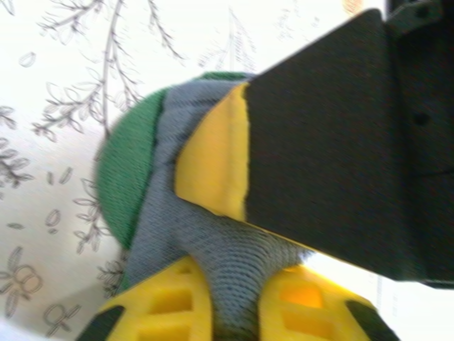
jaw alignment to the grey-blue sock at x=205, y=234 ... Left by 0.8 centimeters and up by 2.2 centimeters.
